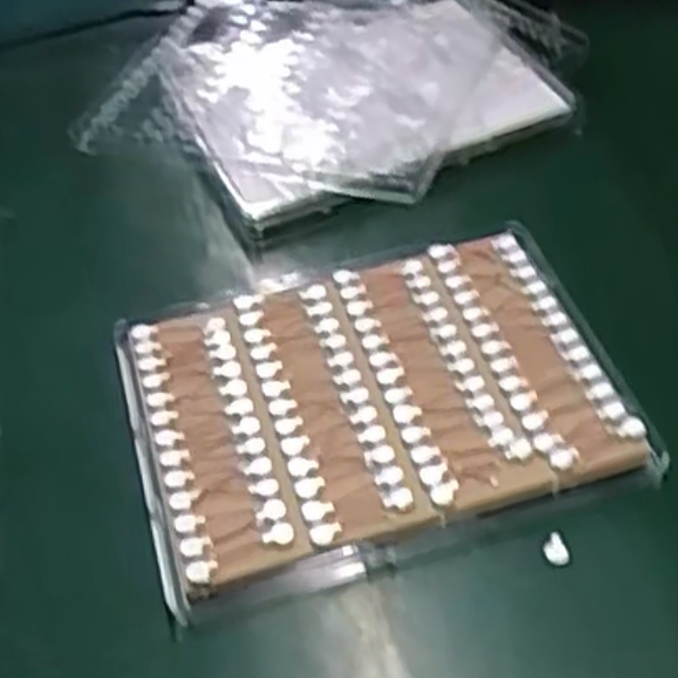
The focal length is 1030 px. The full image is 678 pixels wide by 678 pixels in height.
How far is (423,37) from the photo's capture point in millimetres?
632

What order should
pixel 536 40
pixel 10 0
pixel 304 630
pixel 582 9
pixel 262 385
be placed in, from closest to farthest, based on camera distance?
1. pixel 304 630
2. pixel 262 385
3. pixel 536 40
4. pixel 582 9
5. pixel 10 0

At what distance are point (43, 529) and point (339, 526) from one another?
13.2 cm

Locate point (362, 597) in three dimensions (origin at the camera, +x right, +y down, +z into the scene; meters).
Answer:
(0.009, 0.104, 0.409)

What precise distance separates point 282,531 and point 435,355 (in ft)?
0.370

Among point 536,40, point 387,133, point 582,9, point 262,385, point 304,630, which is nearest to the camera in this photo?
point 304,630

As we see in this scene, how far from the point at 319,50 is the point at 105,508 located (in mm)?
313

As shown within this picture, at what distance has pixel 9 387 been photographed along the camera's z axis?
0.518 metres

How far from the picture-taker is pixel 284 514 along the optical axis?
41.5 cm

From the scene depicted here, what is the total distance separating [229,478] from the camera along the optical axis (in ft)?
1.413

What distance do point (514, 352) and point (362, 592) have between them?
0.432ft

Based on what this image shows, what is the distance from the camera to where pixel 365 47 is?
63.8 centimetres

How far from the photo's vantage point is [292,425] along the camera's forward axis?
44.9 centimetres

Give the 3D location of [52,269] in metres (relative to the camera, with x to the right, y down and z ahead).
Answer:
(-0.155, -0.037, 0.572)

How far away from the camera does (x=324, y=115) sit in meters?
0.604

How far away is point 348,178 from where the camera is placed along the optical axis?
549mm

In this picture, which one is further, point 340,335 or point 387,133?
point 387,133

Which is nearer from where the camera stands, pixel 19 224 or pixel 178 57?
pixel 19 224

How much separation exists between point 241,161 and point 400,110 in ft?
0.317

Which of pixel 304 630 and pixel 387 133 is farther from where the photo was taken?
pixel 387 133

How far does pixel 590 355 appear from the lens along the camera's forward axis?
1.512ft

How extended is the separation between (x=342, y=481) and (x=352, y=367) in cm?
6.6

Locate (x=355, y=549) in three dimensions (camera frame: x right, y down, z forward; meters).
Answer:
(0.007, 0.085, 0.411)
